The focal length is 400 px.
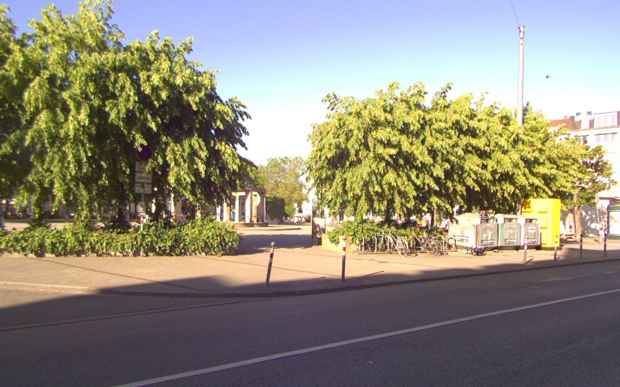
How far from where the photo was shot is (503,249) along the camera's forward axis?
17437 mm

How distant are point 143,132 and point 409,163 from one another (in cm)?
1047

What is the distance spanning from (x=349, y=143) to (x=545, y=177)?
12.1m

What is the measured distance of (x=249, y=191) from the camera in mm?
34825

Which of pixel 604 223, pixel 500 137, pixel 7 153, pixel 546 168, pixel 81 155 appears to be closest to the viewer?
pixel 81 155

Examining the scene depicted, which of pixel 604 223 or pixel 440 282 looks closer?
pixel 440 282

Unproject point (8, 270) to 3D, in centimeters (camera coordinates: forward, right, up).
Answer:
(915, -728, -179)

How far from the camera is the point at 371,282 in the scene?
9614 millimetres

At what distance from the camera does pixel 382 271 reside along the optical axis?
10.8 metres

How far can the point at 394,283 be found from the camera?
9.53 metres

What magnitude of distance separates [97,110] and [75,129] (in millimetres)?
1516

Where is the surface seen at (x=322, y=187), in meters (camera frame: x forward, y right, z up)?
(17.40, 0.55, 0.23)

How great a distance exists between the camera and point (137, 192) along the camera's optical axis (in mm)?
14604

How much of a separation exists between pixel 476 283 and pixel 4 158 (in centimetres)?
1367

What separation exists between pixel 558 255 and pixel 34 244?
744 inches

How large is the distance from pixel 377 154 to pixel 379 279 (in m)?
7.67

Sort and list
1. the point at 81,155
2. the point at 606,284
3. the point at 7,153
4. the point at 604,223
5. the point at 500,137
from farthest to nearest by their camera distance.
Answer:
1. the point at 604,223
2. the point at 500,137
3. the point at 7,153
4. the point at 81,155
5. the point at 606,284

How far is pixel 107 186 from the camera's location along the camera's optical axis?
42.5 feet

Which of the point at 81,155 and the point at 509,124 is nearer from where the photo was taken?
the point at 81,155

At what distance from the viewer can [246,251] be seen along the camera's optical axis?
48.4ft

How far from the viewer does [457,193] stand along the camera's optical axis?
18.7 metres

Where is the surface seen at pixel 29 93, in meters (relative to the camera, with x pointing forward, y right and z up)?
(10.98, -7.97, 2.71)

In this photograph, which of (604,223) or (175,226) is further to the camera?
(604,223)
